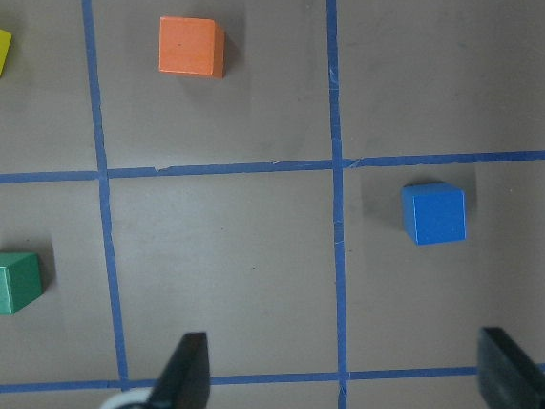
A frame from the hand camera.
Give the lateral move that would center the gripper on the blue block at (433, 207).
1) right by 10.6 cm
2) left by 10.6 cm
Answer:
1
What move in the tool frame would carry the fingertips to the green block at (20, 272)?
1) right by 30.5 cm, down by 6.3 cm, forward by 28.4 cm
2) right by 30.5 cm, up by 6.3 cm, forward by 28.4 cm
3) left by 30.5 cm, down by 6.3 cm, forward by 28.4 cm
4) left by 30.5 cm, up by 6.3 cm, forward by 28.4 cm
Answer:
3
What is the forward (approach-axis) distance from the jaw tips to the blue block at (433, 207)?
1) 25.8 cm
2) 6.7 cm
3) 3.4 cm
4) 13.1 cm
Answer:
1
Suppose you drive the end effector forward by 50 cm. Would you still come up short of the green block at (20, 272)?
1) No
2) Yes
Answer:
1
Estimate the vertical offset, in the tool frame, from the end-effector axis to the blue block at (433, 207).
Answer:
Up by 0.8 cm.
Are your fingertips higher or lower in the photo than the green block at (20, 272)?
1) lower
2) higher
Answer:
1
